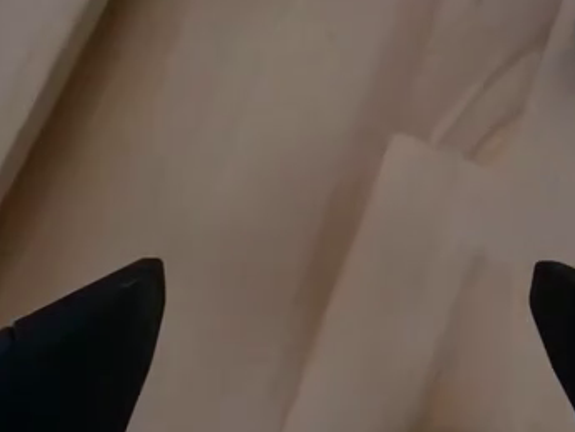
Query: Estimate the camera's range to the spot at column 367, row 296. Measure in mm. Just the number.
Result: 216
Query: Distance, the spot at column 395, row 124 to the spot at column 367, row 296, in mm? Just the number.
Result: 70
Query: distance camera the spot at column 470, row 236
Measure in mm. Just the number.
Result: 215
Query: Find the real distance, not the image one, between the spot at column 295, row 426 and the spot at column 404, row 322. Measure in mm. Just the number.
Result: 60
